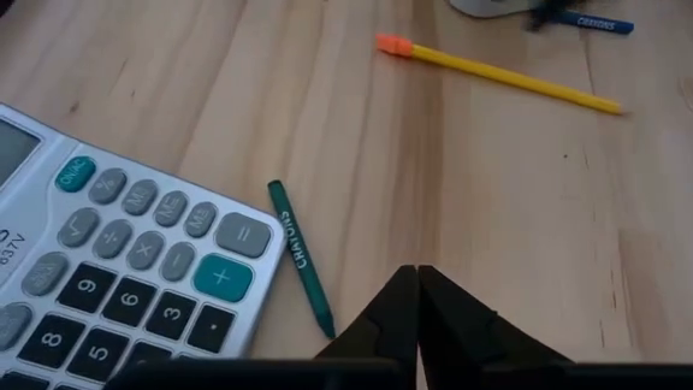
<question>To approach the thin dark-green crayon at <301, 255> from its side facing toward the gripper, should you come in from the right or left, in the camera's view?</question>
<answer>right</answer>
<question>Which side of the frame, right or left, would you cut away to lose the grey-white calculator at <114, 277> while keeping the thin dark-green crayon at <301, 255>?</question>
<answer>left</answer>
